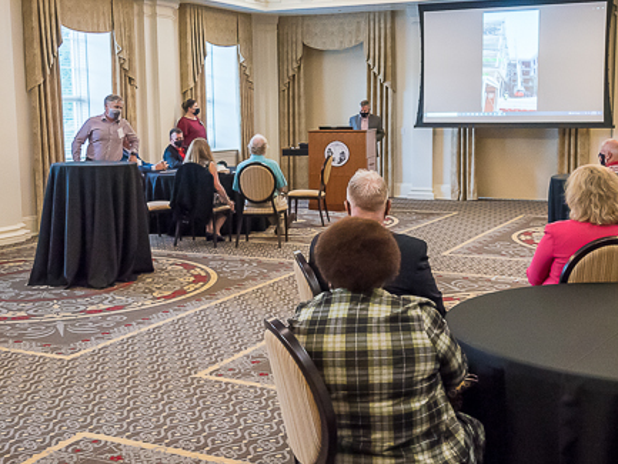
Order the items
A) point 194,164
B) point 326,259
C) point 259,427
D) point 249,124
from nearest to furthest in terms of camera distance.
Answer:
point 326,259
point 259,427
point 194,164
point 249,124

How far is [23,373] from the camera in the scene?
15.4 ft

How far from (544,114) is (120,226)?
7.11m

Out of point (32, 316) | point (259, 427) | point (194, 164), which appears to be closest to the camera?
point (259, 427)

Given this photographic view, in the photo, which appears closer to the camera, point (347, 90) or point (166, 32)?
point (166, 32)

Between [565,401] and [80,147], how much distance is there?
7766 mm

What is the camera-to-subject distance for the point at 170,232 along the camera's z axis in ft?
32.1

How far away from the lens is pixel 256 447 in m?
3.59

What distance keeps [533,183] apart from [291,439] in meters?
11.4

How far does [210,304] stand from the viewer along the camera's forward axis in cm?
635

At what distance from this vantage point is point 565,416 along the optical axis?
84.3 inches

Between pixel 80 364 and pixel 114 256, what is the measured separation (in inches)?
88.0

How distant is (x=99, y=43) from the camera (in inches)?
423

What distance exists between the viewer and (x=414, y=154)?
13379mm

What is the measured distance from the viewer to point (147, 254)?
7.41 metres

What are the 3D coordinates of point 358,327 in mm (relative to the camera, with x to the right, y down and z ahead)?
(117, 224, 2046)

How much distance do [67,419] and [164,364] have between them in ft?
3.04

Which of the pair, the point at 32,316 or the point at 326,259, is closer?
the point at 326,259

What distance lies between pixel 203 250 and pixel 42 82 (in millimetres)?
2716

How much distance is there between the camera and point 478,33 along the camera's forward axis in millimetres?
12312

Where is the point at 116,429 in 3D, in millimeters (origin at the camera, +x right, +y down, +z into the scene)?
(-845, 865, 3837)

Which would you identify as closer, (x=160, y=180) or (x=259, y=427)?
(x=259, y=427)

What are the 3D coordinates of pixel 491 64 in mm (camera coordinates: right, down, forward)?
(2537, -2310, 12303)
